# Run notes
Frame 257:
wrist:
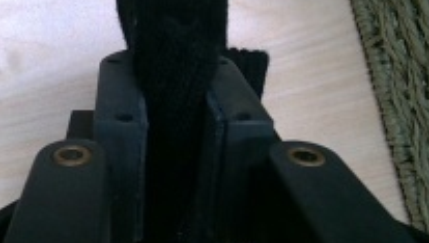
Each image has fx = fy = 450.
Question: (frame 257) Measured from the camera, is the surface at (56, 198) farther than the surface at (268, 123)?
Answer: nope

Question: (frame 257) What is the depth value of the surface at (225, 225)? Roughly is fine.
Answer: 90 millimetres

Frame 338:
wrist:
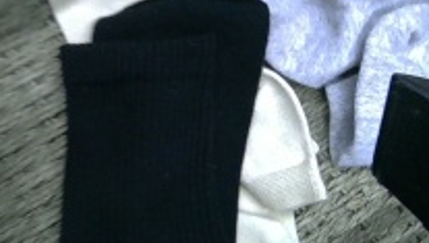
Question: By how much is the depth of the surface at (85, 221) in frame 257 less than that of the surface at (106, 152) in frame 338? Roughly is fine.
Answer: 143 millimetres

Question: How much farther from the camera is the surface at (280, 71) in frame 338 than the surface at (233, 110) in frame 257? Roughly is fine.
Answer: 141 millimetres

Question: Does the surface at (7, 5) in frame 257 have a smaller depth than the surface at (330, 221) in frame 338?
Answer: yep

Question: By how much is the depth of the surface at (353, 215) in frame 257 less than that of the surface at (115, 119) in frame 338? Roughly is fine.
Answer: 135 millimetres

